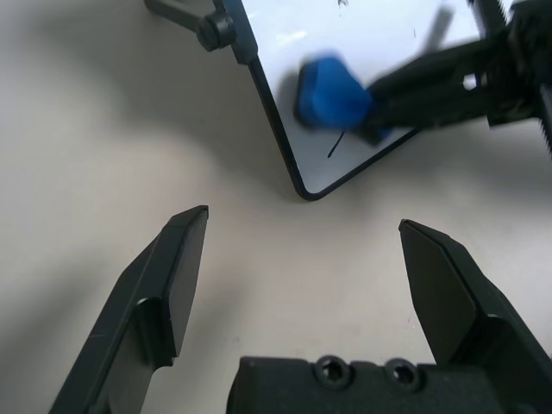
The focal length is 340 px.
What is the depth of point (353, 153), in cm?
20.8
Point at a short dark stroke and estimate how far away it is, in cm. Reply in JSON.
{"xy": [335, 147], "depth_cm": 19.9}
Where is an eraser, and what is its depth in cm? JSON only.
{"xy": [332, 93], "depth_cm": 17.7}
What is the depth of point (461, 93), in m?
0.174
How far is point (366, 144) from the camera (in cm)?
21.2
